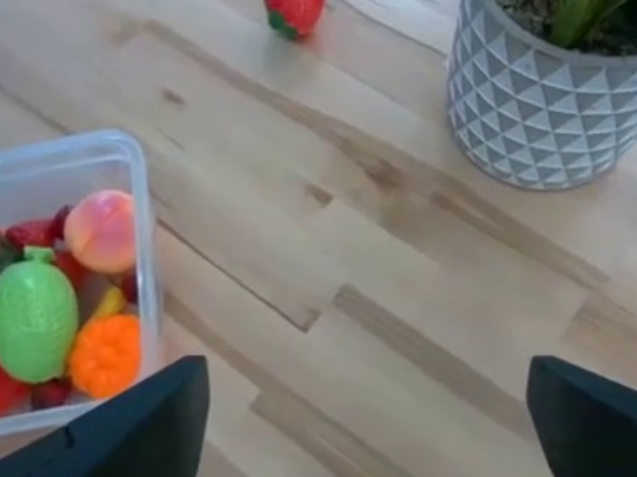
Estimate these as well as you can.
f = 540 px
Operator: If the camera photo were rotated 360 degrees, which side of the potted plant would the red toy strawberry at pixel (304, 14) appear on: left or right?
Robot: Left.
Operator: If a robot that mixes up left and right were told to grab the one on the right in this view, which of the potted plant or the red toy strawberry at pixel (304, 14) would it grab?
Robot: The red toy strawberry.
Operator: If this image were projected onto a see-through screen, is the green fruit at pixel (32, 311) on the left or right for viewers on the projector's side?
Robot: Left.
